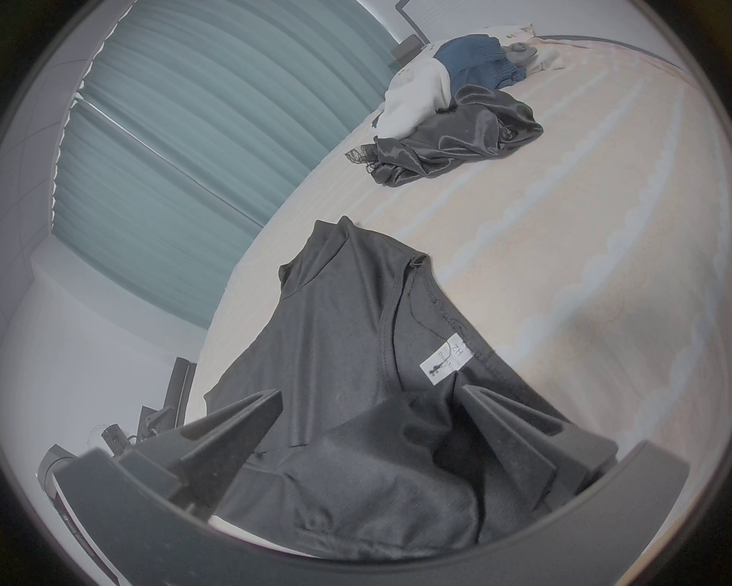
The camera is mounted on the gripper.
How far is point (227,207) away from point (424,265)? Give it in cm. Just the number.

169.9

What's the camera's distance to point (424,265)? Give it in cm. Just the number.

16.2

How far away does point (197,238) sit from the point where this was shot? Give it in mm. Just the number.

1338

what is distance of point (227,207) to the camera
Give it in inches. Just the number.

49.9

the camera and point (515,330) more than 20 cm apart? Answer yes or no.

No.

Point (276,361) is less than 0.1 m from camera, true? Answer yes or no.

No.

